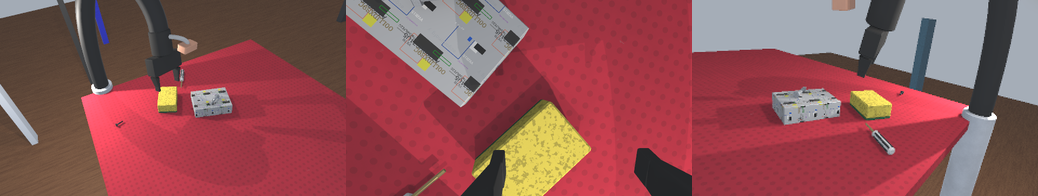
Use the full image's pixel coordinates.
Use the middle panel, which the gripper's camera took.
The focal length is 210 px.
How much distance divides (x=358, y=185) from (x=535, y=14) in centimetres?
28.0

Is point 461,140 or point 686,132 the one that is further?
point 686,132

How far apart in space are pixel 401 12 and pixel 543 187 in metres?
0.219

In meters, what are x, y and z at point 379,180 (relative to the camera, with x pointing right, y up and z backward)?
(-0.157, -0.094, -0.238)

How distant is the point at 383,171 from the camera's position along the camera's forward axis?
238 mm

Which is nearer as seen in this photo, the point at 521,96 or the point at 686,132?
the point at 521,96

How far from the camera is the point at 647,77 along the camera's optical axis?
26.9cm

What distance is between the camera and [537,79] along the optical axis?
25.2 cm

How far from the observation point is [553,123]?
21.6 cm

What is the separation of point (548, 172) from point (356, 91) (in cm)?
22.5

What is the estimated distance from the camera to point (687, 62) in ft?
0.901

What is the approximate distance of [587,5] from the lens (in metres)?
0.254

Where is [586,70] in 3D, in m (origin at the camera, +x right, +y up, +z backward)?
(0.084, 0.035, -0.259)

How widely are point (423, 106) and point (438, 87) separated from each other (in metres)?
0.054

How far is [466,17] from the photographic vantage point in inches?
7.83

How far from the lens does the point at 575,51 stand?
10.06 inches
